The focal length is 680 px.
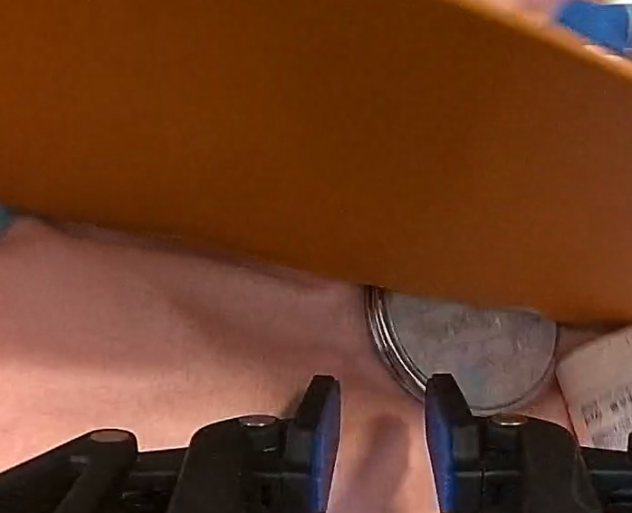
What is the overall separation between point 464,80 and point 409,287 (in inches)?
4.64

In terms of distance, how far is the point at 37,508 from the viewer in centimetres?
8.1

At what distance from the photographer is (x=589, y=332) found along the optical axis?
0.838ft

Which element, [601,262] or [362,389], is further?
[362,389]

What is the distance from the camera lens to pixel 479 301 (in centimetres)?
22.8

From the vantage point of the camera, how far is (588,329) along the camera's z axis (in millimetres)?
255

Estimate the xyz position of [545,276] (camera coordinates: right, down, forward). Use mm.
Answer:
(69, 6, 198)

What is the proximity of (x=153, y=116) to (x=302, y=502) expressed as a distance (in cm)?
7.3

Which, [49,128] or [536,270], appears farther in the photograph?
[536,270]

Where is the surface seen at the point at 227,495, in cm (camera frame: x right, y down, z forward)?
(-1.2, 3.0, 8.2)

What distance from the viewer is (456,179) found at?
0.456ft

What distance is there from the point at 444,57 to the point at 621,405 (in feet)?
0.636

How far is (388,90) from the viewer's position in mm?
109

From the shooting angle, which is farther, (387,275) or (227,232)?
(387,275)

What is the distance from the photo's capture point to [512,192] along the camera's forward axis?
144 millimetres

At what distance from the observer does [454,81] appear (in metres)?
0.105

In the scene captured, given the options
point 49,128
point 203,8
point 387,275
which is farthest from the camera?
point 387,275

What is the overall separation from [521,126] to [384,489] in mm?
126

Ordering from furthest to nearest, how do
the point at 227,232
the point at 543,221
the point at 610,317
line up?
the point at 610,317 > the point at 227,232 > the point at 543,221

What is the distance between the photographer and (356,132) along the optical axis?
124 mm

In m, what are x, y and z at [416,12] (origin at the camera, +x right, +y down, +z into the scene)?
(0.014, -0.034, 0.089)

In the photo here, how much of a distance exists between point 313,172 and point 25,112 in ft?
0.200

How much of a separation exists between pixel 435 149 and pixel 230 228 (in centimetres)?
6.7
